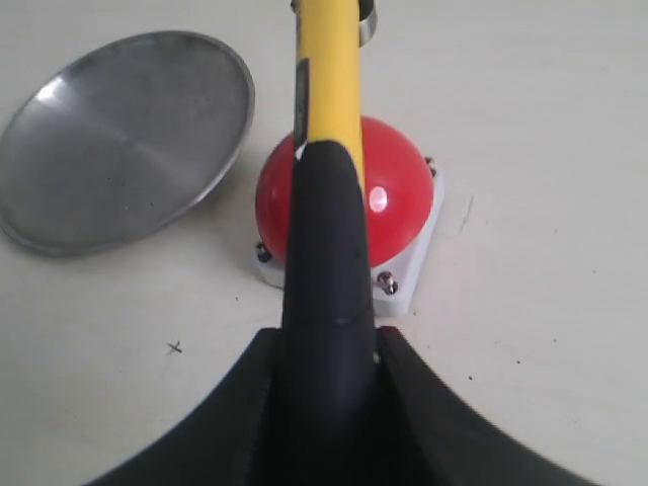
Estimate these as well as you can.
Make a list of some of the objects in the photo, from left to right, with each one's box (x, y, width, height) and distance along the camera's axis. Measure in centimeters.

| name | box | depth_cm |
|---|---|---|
| gray metal plate | [0, 31, 254, 224] | 38.1 |
| red dome push button | [255, 116, 188, 200] | 23.1 |

